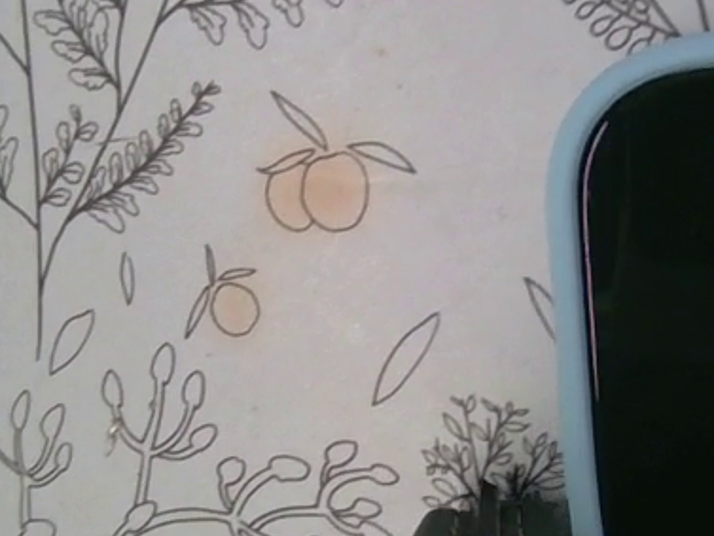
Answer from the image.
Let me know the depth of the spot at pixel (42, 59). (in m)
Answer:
About 0.112 meters.
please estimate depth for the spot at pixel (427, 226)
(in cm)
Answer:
About 9.4 centimeters.
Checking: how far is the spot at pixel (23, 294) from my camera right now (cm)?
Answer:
About 11.9 centimeters.
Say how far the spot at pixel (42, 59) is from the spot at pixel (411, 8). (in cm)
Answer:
About 5.1 centimeters.
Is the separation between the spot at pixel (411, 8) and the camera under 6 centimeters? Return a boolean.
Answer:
False
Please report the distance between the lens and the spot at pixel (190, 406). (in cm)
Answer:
About 11.1 centimeters.
